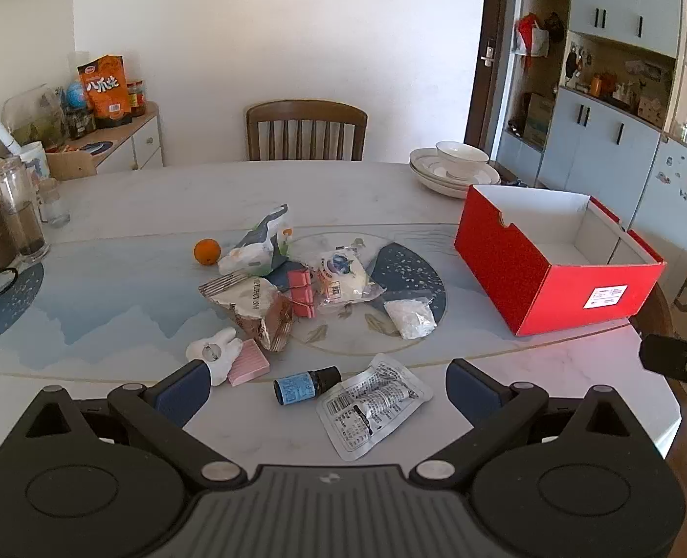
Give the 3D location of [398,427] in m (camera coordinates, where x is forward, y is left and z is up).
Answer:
(0.322, -0.052, -0.140)

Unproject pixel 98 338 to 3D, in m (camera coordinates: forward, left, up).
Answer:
(0.369, 0.302, -0.073)

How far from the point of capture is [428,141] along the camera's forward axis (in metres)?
1.486

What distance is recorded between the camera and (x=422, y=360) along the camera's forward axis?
388 mm

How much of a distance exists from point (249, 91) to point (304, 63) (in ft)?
0.721

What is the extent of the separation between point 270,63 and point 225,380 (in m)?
1.137

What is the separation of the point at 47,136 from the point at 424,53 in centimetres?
139.0

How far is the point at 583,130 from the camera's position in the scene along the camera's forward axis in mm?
1651

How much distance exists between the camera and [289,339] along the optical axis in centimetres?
40.2

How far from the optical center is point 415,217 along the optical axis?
2.124 feet

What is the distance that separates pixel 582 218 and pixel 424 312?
400 millimetres

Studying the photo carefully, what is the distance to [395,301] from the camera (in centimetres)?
42.7

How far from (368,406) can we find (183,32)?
1.230 metres

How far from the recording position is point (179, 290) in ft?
1.485

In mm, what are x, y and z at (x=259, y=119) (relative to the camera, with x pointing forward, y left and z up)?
(1154, 291, 552)

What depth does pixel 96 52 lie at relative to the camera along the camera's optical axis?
2.686ft

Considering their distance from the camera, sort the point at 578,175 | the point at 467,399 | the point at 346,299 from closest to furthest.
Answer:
1. the point at 467,399
2. the point at 346,299
3. the point at 578,175

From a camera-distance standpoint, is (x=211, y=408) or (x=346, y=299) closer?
(x=211, y=408)

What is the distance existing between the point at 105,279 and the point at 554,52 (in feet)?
8.886

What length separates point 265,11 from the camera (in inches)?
37.83

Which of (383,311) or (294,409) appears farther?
(383,311)

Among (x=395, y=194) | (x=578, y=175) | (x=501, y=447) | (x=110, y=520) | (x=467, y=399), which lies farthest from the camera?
(x=578, y=175)

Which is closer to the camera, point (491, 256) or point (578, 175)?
point (491, 256)
